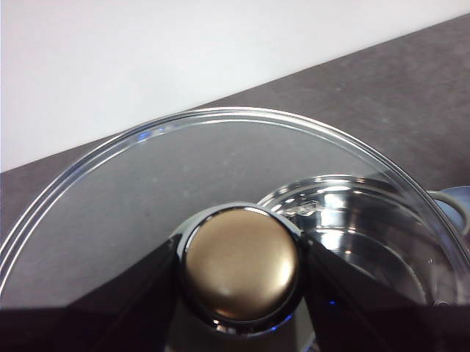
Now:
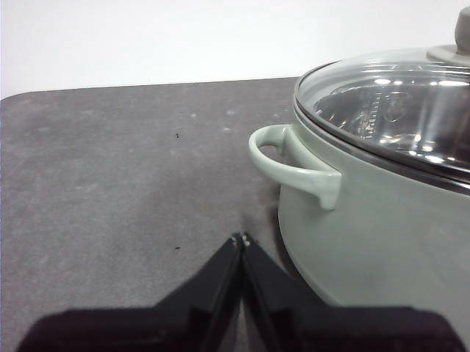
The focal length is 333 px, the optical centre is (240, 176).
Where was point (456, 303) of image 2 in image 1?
out of view
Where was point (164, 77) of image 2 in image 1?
[118, 130]
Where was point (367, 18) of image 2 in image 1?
[290, 31]
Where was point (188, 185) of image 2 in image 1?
hidden
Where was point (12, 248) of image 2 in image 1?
out of view
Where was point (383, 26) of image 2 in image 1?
[306, 33]
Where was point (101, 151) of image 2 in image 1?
[91, 250]
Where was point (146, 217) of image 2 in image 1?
hidden
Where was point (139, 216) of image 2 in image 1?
hidden
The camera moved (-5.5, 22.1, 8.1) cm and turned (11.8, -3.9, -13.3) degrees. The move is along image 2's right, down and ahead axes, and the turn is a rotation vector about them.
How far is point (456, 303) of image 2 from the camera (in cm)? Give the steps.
In image 1: out of view, so can't triangulate
Depth by eye: about 16.3 cm
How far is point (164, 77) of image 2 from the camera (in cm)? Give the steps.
In image 1: (118, 130)
Lens distortion: small
Corrected for the turn = (118, 130) rotated by (-11.8, 3.9, 13.3) degrees = (150, 175)
Shift in y = 175 - 77 = 98 px
Pixels from centre = 175 - 176 = -1 px
Depth = (focal length * move down - pixels from centre * move ahead) / shift = (333 * 22.1 - (-1) * 8.1) / 98 = (7359.3 - (-8.1)) / 98 = 7367.4 / 98 = 75.2 cm
